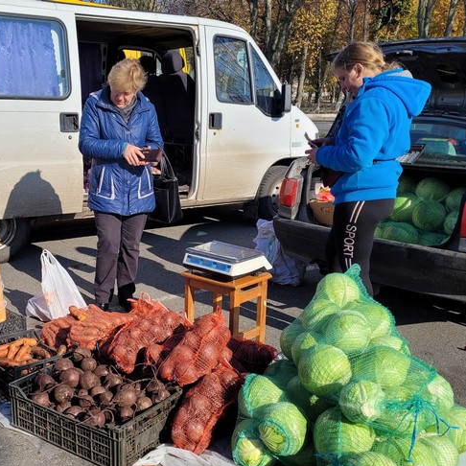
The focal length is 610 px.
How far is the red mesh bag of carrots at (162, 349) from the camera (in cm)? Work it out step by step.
Opposite edges: (181, 327), (145, 365)
Real size ≈ 31.0 cm
Size in the image = √((181 - 145)² + (365 - 327)²) = 52 px
Depth = focal length × real size / size in the image = 610 × 31.0 / 52 = 363.7 cm
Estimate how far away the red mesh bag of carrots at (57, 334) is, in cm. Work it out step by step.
Opposite edges: (43, 343), (76, 320)
Real size ≈ 28.4 cm
Size in the image = √((76 - 43)² + (343 - 320)²) = 40 px
Depth = focal length × real size / size in the image = 610 × 28.4 / 40 = 433.1 cm
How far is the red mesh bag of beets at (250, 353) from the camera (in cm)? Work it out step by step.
Opposite edges: (231, 354), (278, 354)
Real size ≈ 29.0 cm
Size in the image = 278 - 231 = 47 px
Depth = focal length × real size / size in the image = 610 × 29.0 / 47 = 376.4 cm
